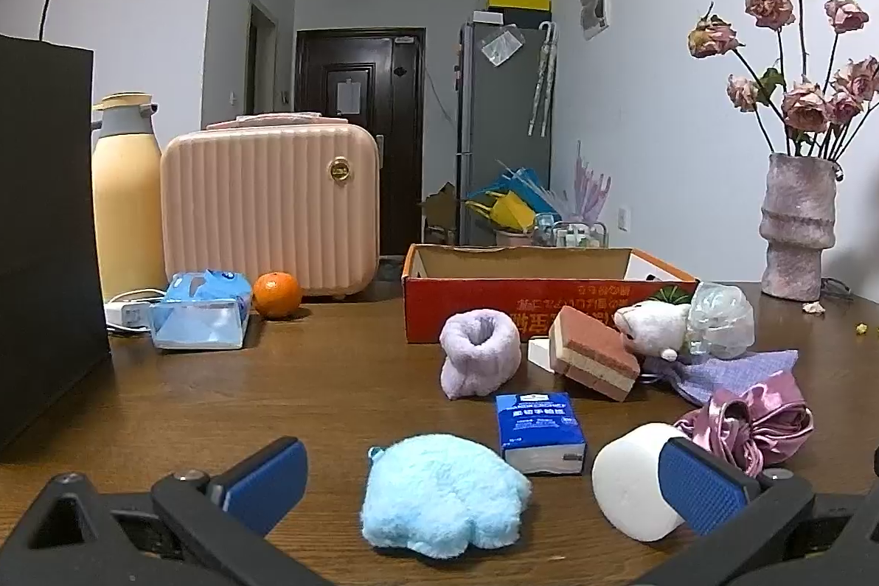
If the camera image is displayed rotated a half-turn, which side, left or right, would the fluffy blue plush be on relative to the orange @ (276, 291)?
left

Of the orange @ (276, 291) and the fluffy blue plush, is the fluffy blue plush the one that isn't nearer the camera?
no

If this photo were flipped left-to-right, would the orange @ (276, 291) appear to the left or right of the fluffy blue plush?
right

